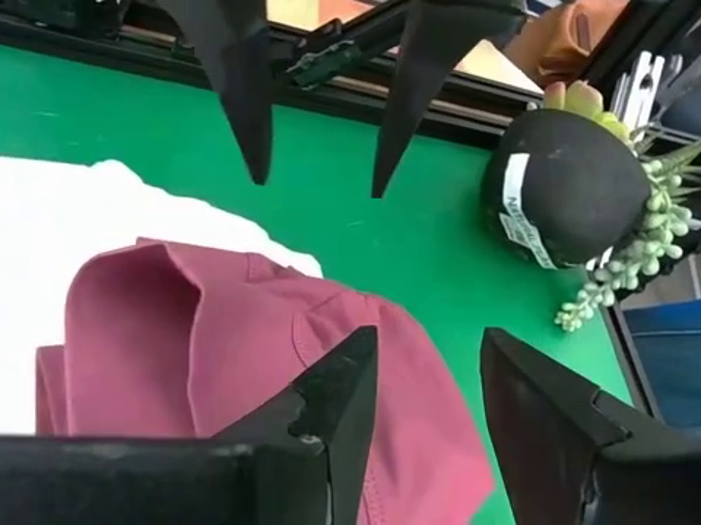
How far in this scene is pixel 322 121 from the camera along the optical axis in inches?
13.42

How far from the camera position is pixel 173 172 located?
0.282 m

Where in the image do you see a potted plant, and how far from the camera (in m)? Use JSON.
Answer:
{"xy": [579, 191], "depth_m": 0.246}

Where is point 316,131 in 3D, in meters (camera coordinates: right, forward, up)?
(-0.023, 0.334, 0.091)

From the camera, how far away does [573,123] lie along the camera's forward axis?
0.249m

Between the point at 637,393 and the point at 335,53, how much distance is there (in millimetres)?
289

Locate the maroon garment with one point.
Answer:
[208,366]

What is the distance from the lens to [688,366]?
0.473 meters

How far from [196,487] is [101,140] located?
11.51 inches

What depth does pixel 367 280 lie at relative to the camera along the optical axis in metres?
0.273

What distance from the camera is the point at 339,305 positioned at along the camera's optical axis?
0.622 ft

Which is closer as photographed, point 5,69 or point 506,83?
point 5,69

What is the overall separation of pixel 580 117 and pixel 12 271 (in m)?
0.273

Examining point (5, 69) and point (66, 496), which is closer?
point (66, 496)

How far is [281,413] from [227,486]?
1.18 inches

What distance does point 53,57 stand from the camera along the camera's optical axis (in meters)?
0.309

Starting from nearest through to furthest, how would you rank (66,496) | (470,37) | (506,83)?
1. (66,496)
2. (470,37)
3. (506,83)

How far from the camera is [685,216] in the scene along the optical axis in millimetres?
251

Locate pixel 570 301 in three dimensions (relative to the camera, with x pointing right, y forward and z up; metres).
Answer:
(0.147, 0.306, -0.026)
